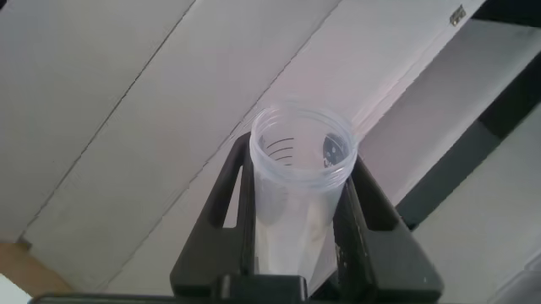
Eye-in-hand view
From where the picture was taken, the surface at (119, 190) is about 106.9 cm away.
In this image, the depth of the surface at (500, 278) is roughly 106.7 cm.
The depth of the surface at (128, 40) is 94.2 cm.
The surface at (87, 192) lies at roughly 106.8 cm from the camera.
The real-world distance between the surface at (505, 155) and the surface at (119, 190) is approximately 156.0 cm.
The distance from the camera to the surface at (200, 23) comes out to 97.0 cm.
